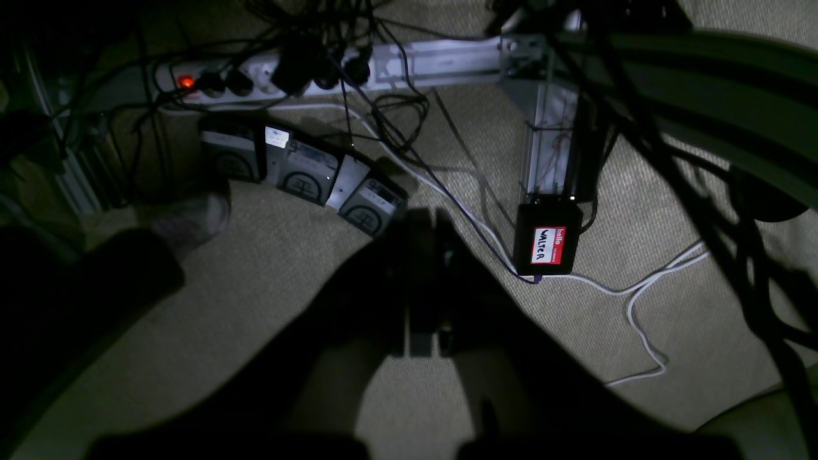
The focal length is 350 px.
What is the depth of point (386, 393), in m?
0.93
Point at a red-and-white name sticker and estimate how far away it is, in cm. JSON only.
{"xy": [548, 246], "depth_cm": 58.5}
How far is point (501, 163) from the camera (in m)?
0.62
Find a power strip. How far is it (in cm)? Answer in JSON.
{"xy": [255, 79], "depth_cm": 49.5}
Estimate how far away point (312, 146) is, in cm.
58.8
